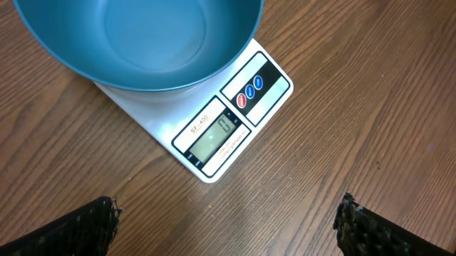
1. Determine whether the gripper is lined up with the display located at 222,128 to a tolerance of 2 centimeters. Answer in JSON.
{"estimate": false}
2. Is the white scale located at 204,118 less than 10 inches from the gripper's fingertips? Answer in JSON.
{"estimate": true}
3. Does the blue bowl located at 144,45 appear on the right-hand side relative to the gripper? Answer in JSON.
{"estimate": false}
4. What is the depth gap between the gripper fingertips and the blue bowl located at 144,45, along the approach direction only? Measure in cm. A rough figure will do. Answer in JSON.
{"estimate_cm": 15}
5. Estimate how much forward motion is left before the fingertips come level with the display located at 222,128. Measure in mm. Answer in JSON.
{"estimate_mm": 146}
